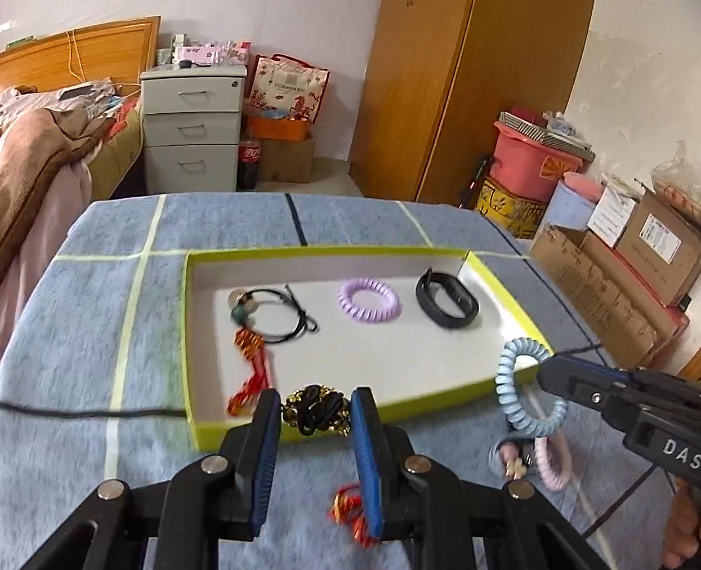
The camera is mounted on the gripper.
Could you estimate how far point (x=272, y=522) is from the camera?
Around 0.145 m.
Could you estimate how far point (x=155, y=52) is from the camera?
Around 1.123 m.
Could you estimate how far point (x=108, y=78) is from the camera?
Around 1.062 m.
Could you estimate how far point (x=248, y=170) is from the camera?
Around 1.451 m.
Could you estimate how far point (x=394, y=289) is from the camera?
Around 0.319 m.
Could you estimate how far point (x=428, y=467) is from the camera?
Around 0.075 m.
